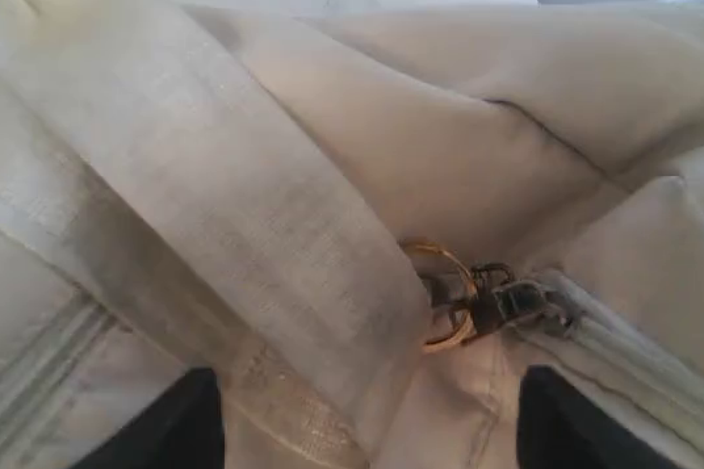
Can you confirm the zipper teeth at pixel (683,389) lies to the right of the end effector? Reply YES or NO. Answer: YES
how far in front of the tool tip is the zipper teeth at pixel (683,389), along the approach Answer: 2.2 centimetres
